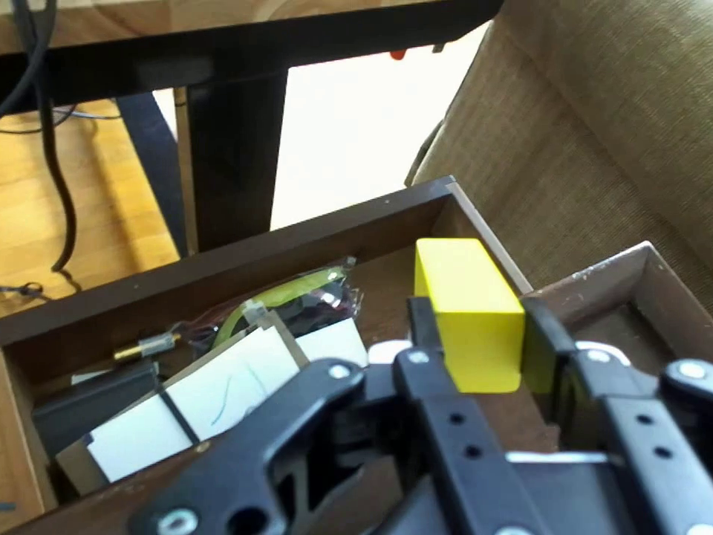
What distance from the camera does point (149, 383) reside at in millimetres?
379

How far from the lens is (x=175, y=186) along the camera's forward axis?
1126 mm

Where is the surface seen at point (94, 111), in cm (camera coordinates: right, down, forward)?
(-57.6, -34.3, 122.3)

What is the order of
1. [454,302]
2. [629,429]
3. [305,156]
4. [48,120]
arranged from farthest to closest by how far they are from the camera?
[305,156]
[48,120]
[454,302]
[629,429]

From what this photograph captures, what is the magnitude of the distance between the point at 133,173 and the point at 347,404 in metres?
1.17

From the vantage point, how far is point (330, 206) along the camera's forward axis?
4.027 ft

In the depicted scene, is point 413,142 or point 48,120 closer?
point 48,120

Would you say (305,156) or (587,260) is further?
(305,156)

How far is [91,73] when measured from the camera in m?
0.42

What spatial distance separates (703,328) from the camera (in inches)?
14.79

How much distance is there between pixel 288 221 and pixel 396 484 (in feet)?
3.02

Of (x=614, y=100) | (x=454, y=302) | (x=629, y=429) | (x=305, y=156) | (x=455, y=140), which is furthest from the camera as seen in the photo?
(x=305, y=156)

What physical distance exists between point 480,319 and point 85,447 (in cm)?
29.7

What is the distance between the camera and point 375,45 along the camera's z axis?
534mm

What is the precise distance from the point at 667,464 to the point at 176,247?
1.06 meters

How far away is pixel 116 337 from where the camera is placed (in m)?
0.40

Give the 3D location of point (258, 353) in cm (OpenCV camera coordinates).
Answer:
(-6.7, 5.9, 37.9)

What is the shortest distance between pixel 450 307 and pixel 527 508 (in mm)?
90

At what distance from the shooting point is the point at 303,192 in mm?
1232

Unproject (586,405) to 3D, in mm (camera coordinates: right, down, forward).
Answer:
(46, 27, 107)

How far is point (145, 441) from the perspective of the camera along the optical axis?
1.151ft

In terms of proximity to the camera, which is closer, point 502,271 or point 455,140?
point 502,271

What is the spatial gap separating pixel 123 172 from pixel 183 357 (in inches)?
33.66
